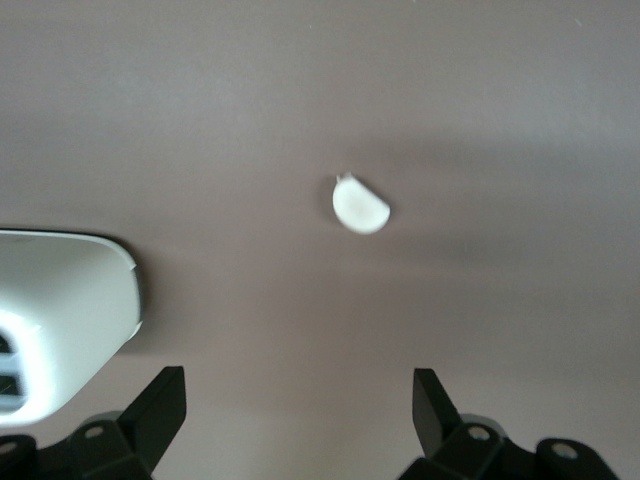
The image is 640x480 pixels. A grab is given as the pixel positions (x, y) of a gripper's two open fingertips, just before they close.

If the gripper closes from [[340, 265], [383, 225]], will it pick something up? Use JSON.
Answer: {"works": false, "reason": "finger_hits_object"}

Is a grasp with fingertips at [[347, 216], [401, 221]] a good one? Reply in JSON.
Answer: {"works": false, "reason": "finger_hits_object"}

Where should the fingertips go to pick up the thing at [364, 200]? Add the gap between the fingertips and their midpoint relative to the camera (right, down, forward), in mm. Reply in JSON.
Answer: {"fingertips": [[337, 225], [374, 180]], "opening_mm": 61, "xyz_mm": [35, -44, 414]}

